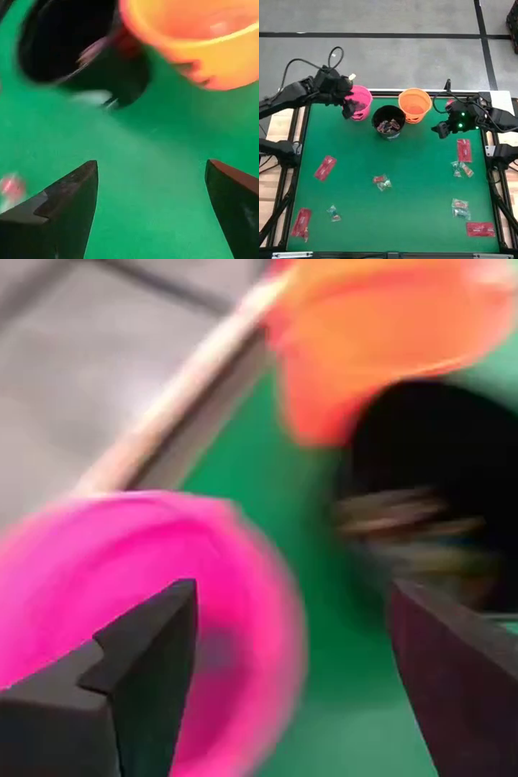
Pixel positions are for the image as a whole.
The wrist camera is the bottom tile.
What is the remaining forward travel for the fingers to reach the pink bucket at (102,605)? roughly 15.8 cm
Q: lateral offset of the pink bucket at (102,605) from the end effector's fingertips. 10.6 cm left
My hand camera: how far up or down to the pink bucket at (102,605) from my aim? 9.2 cm down
